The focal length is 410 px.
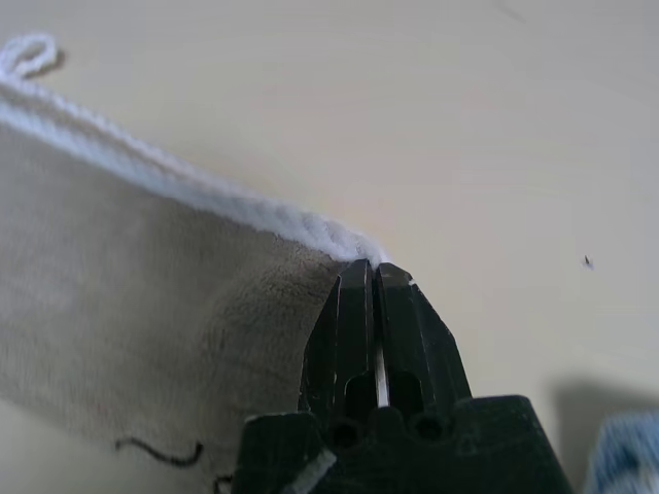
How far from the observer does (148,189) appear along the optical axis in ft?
0.511

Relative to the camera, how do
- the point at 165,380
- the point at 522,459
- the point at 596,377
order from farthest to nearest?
the point at 596,377 > the point at 165,380 > the point at 522,459

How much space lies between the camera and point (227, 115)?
0.675 feet

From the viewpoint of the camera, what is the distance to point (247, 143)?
201mm

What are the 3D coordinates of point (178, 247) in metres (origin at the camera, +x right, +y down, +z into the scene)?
(-0.054, 0.000, 0.149)

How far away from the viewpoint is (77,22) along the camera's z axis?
8.33 inches

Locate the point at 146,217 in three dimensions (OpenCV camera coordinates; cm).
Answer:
(-6.7, -1.1, 15.2)

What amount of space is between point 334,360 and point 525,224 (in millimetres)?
175

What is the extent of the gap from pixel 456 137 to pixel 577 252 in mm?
91

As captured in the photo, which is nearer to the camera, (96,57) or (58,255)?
(58,255)

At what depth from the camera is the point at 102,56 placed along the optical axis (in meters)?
0.205

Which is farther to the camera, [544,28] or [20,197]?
[544,28]

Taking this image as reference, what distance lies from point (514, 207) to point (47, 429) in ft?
0.747

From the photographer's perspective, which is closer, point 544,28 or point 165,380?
point 165,380

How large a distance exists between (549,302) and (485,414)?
15.8cm

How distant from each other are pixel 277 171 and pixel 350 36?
119 millimetres

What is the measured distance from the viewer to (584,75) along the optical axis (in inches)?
11.56

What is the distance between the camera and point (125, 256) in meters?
0.145

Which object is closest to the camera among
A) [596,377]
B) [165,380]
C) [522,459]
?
[522,459]

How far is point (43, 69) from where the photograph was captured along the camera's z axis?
19.4 cm

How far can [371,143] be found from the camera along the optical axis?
21.9cm

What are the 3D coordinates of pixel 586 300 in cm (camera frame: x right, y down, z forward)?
(13.3, 2.7, 20.4)

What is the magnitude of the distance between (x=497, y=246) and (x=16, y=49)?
0.256m
